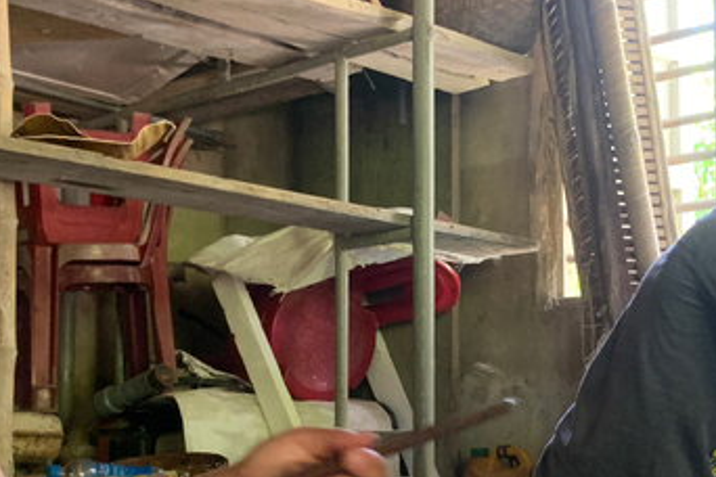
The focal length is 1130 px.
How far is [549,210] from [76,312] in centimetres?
192

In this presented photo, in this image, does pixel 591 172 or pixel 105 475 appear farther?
pixel 591 172

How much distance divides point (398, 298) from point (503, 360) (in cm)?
50

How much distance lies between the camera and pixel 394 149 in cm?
496

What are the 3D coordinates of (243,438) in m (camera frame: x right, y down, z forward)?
(-0.38, 0.67, 3.81)

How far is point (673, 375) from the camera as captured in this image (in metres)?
2.04

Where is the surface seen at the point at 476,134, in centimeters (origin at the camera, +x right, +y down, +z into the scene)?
(49, -43, 469)

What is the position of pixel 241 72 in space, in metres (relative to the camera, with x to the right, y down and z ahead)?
(-0.42, -0.61, 4.23)

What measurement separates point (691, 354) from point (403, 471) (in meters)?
2.32

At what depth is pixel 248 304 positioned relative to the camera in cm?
420

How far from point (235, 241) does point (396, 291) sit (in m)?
0.69

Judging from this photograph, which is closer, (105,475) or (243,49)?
(105,475)

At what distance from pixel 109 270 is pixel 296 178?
4.84 ft

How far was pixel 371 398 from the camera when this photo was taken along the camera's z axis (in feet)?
15.0

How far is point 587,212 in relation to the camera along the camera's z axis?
405 centimetres

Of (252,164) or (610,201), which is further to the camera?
(252,164)

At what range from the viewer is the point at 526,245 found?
414 centimetres

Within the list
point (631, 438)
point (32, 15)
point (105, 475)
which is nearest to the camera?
point (631, 438)

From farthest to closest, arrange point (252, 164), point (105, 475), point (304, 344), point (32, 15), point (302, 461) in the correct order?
1. point (252, 164)
2. point (304, 344)
3. point (32, 15)
4. point (105, 475)
5. point (302, 461)

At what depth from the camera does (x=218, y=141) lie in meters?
5.21

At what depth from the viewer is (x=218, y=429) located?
3774 mm

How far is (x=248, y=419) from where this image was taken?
3881mm

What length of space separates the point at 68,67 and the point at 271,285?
1071 mm
